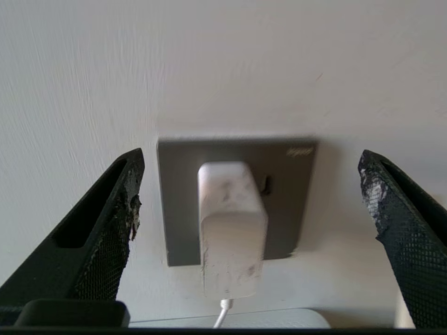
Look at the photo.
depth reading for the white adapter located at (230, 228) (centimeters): 14
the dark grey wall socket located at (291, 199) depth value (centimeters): 19
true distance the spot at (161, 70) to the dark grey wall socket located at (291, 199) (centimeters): 11
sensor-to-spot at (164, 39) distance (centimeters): 15
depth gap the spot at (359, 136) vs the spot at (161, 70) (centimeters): 3
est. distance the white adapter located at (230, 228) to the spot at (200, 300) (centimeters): 12
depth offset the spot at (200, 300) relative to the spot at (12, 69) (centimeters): 9
